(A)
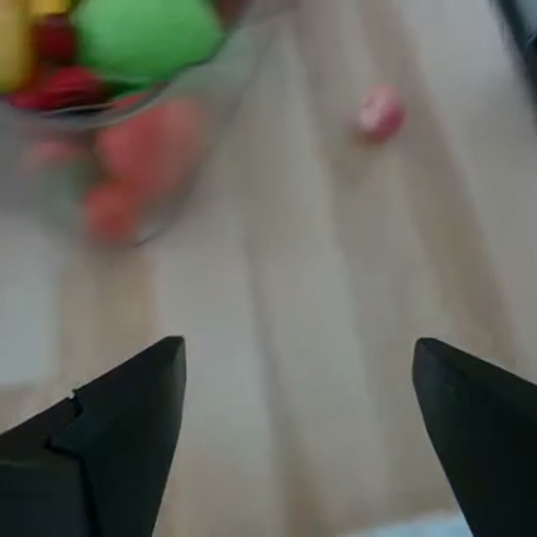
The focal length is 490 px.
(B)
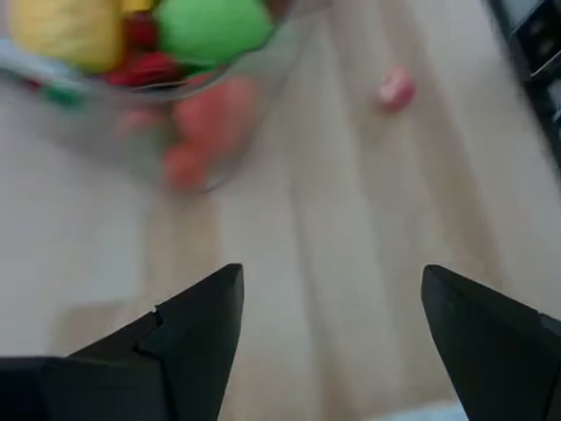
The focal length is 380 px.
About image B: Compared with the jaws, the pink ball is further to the right in the image.
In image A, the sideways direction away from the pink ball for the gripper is left.
